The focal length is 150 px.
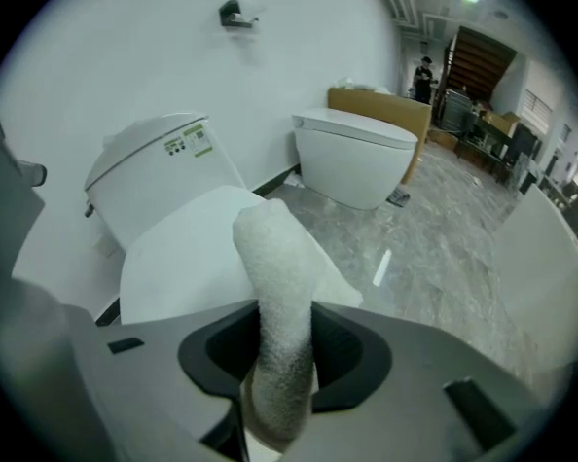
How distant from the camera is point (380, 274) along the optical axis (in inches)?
23.98

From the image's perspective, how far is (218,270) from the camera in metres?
0.205

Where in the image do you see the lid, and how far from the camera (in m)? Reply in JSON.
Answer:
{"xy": [184, 255], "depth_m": 0.217}

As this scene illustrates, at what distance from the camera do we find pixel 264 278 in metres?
0.098

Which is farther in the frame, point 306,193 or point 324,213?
point 306,193

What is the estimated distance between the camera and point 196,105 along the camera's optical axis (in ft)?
1.466

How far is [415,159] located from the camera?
2.945 ft

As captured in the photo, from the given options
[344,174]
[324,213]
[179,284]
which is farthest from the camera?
[324,213]

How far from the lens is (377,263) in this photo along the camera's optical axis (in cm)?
64.8

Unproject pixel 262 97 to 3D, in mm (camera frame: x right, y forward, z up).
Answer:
(-146, 637, 745)

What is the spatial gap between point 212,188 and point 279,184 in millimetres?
779

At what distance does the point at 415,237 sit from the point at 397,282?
0.345 meters

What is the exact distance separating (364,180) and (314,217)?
35.2cm

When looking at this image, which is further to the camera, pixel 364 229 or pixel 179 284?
pixel 364 229

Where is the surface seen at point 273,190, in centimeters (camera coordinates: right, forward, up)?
(-11.5, 108.9, 31.3)

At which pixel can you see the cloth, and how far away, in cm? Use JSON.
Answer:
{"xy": [275, 274], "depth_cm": 9.7}

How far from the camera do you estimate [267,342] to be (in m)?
0.083

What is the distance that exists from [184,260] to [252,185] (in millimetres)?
804

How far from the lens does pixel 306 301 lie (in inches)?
3.53
